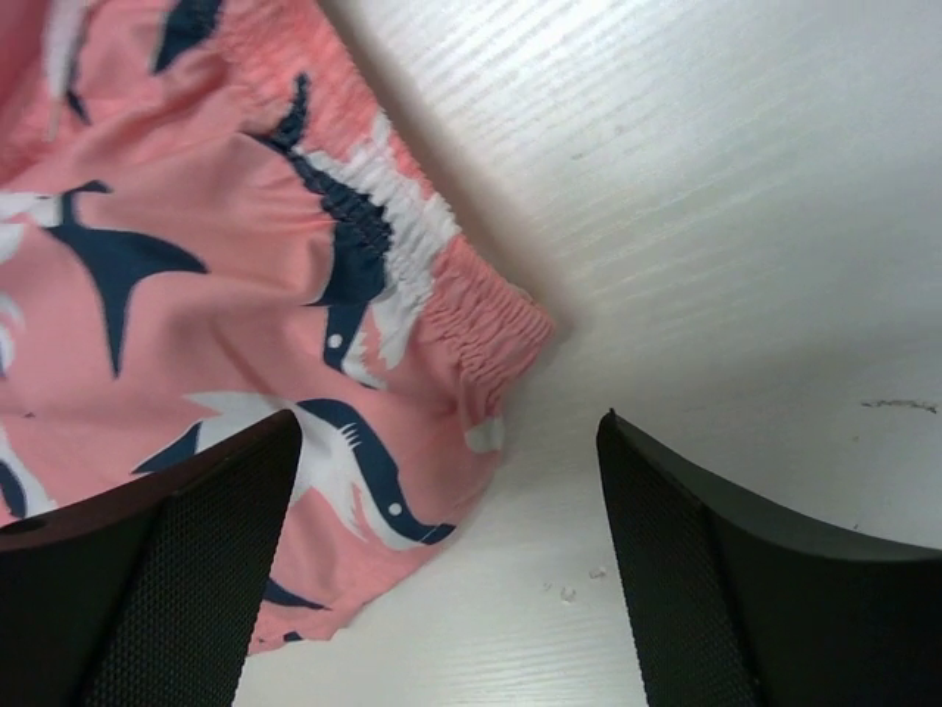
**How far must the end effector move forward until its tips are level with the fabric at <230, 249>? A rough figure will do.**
4 cm

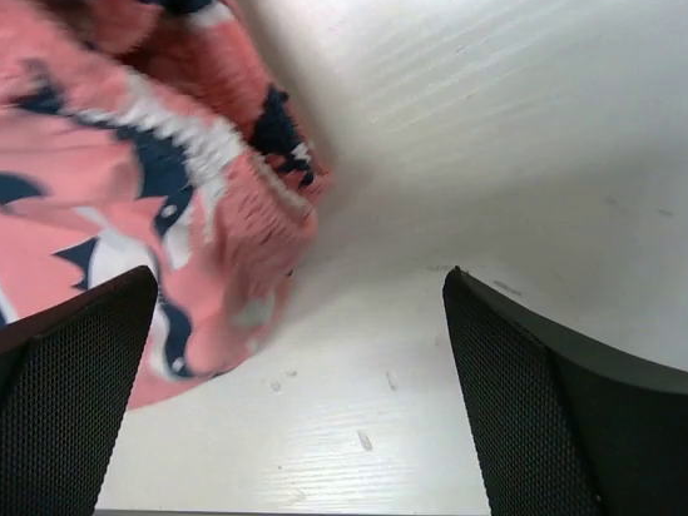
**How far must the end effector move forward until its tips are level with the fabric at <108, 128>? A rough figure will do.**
3 cm

